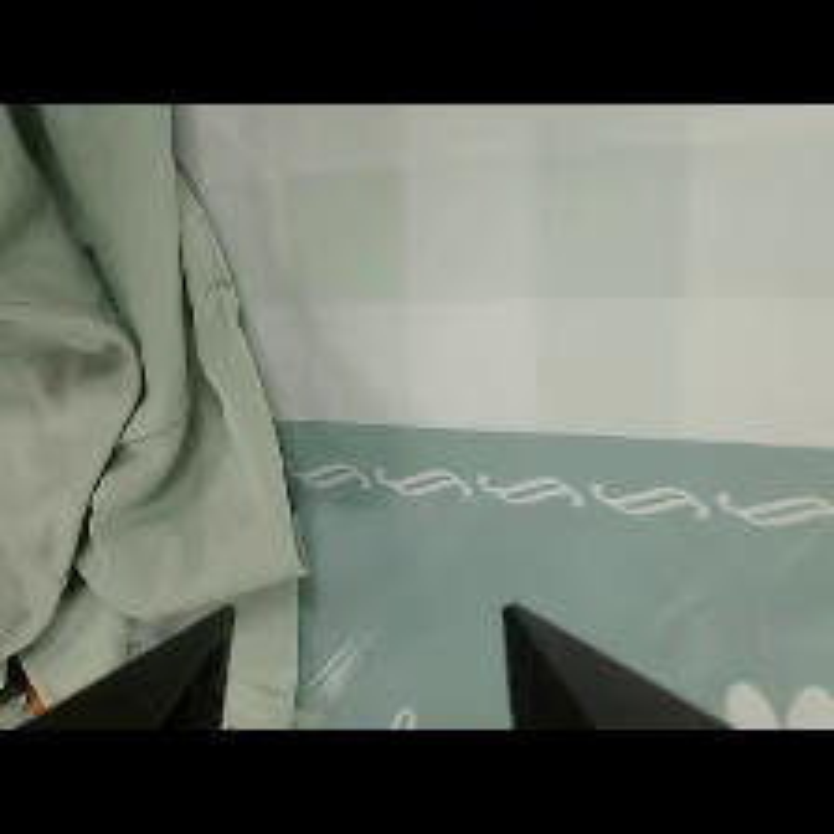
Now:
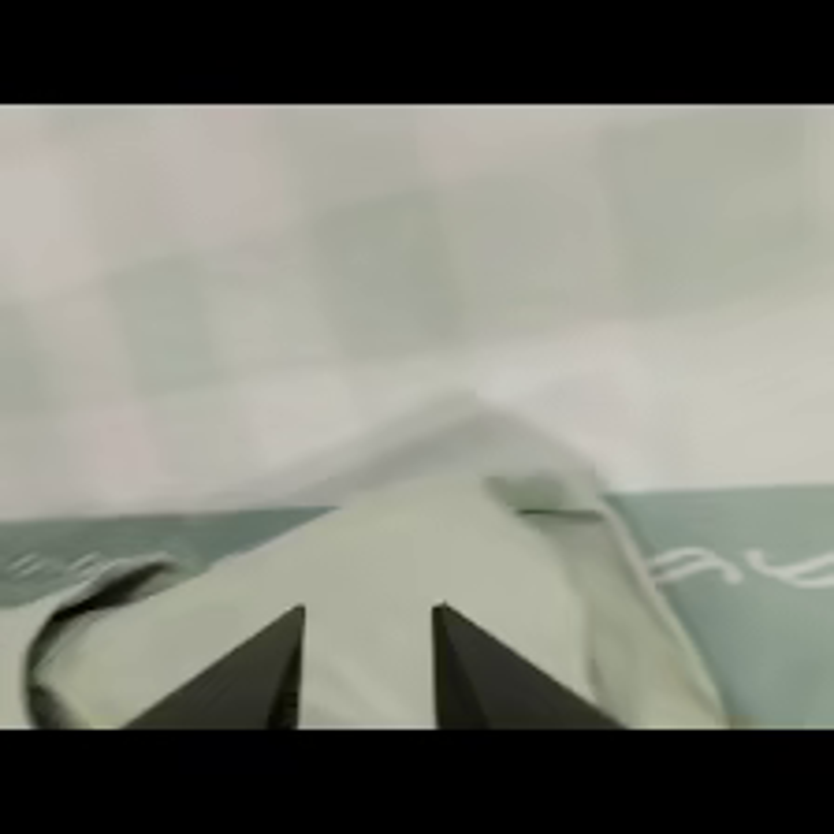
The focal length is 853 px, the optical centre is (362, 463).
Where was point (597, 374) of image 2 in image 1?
[498, 333]
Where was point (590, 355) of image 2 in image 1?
[494, 318]
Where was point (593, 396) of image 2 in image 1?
[493, 351]
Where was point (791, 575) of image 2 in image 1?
[620, 502]
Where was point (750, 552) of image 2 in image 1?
[593, 483]
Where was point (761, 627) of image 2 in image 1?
[594, 540]
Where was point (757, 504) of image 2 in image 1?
[603, 447]
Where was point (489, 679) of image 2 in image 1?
on the gripper
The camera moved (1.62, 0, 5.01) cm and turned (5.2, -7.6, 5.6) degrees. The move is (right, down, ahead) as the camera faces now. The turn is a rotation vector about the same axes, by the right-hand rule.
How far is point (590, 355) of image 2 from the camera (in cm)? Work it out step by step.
Same point in image 1: (494, 318)
Lens distortion: small
Without the rotation = (494, 318) rotated by (-5.2, 7.6, -5.6) degrees = (599, 376)
Parallax in y = 376 - 355 = 21 px
Pixels from centre = 376 - 463 = -87 px
Depth = (focal length * move down - pixels from centre * move ahead) / parallax = (853 * 0 - (-87) * 5.01) / 21 = (0 - (-435.87)) / 21 = 435.87 / 21 = 20.8 cm
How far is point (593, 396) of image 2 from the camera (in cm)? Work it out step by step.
Same point in image 1: (493, 351)
Lens distortion: small
Without the rotation = (493, 351) rotated by (-5.2, 7.6, -5.6) degrees = (602, 409)
Parallax in y = 409 - 396 = 13 px
Pixels from centre = 409 - 463 = -54 px
Depth = (focal length * move down - pixels from centre * move ahead) / parallax = (853 * 0 - (-54) * 5.01) / 13 = (0 - (-270.54)) / 13 = 270.54 / 13 = 20.8 cm
